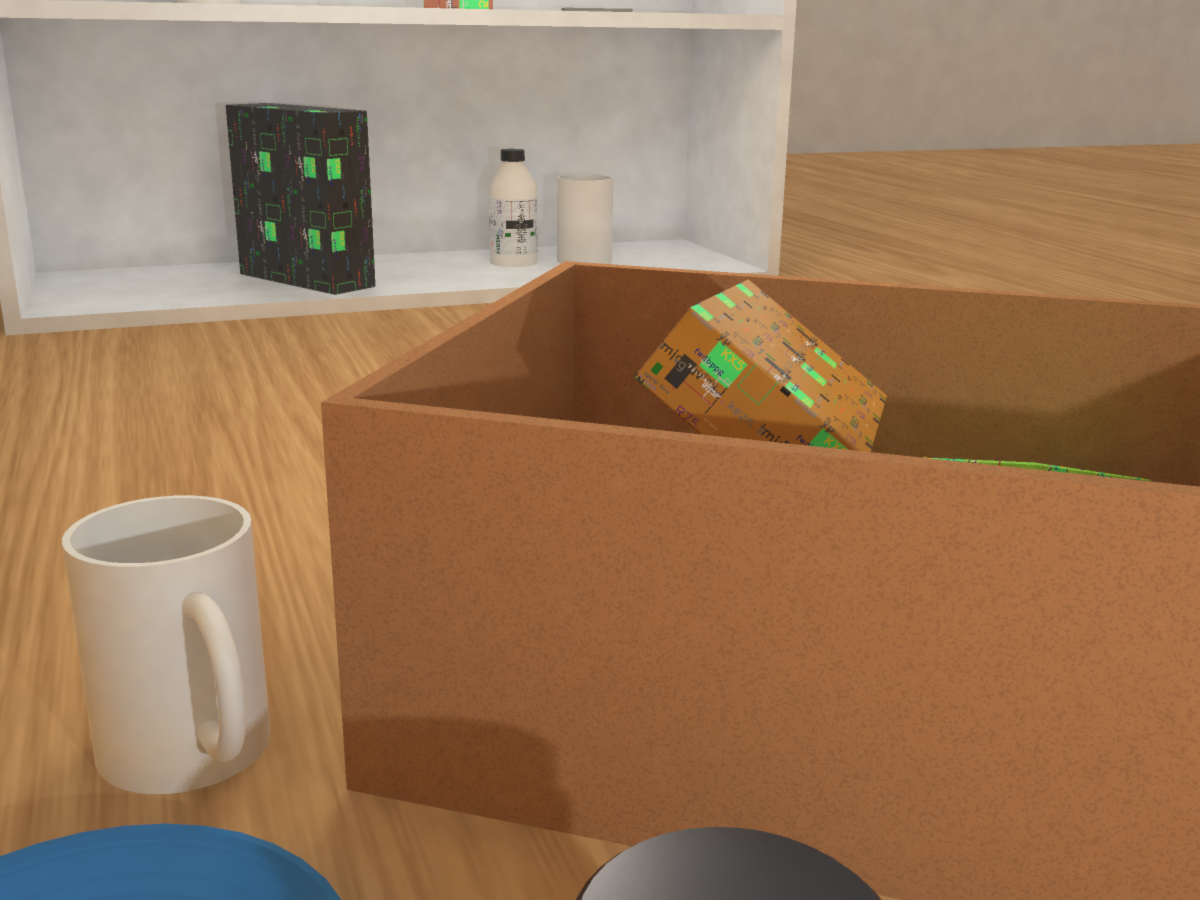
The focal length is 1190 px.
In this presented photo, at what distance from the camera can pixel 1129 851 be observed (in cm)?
40.8

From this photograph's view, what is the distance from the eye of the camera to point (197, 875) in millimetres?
424

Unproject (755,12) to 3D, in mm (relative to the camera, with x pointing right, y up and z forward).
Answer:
(190, 534, 1450)

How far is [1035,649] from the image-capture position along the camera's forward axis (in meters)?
0.39

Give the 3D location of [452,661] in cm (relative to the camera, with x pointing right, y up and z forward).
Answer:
(-5.7, -8.2, 46.1)

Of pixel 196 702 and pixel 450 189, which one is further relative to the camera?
pixel 450 189

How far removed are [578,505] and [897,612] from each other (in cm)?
11.6

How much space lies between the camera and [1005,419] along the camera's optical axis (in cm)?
66.2

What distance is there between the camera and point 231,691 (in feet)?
1.48

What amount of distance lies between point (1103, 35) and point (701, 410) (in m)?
3.34

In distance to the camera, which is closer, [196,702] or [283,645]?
[196,702]

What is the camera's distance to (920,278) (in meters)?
1.55

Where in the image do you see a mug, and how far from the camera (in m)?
(164, 641), 0.470 m

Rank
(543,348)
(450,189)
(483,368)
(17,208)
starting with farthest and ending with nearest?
(450,189), (17,208), (543,348), (483,368)

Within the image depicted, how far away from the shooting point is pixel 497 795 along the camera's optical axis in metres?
0.48

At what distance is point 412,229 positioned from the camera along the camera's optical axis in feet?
5.14

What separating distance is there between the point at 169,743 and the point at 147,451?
1.462 ft

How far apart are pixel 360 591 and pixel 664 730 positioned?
12.9cm
